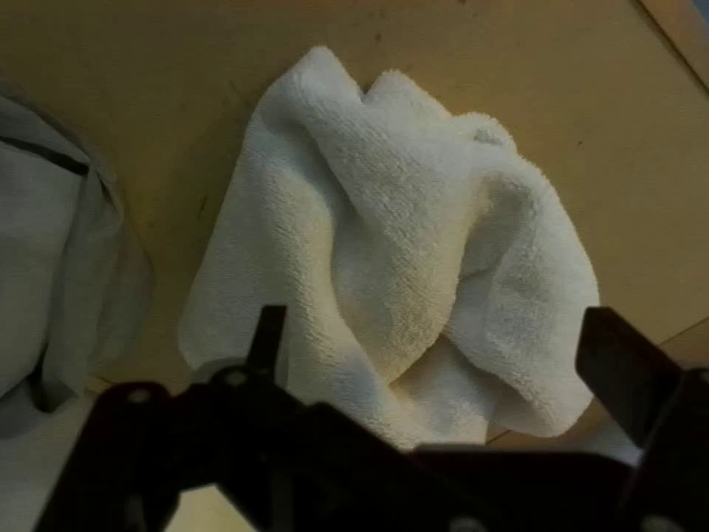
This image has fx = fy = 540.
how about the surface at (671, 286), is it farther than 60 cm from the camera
No.
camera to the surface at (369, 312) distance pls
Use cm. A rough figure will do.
24 cm.
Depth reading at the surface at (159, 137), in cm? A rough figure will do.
28 cm.
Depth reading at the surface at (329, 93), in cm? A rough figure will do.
23 cm.
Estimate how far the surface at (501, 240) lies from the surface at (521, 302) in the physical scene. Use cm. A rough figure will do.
3 cm.
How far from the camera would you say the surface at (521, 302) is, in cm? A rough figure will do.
23 cm.
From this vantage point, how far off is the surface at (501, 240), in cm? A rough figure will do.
23 cm.
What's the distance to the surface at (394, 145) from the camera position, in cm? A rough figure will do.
21 cm.
